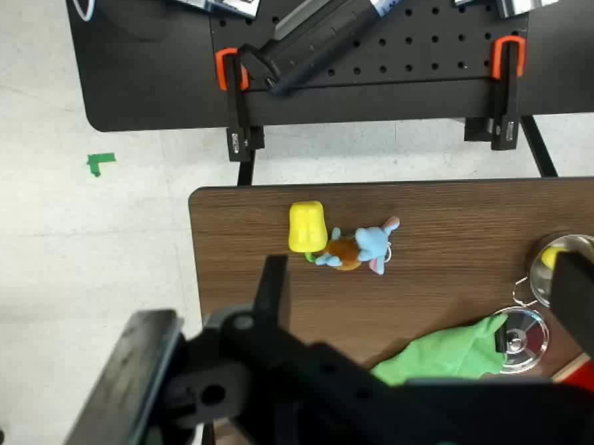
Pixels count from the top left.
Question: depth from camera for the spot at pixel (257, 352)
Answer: 4.1 inches.

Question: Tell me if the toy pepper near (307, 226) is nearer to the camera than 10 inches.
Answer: Nope.

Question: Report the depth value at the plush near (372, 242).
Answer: 21.1 inches.

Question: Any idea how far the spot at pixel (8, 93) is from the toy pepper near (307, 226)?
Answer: 43.1 inches.

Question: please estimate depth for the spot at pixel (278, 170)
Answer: 48.7 inches.

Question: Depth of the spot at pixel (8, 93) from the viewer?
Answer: 50.0 inches.

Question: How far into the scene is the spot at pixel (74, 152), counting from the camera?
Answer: 51.2 inches.

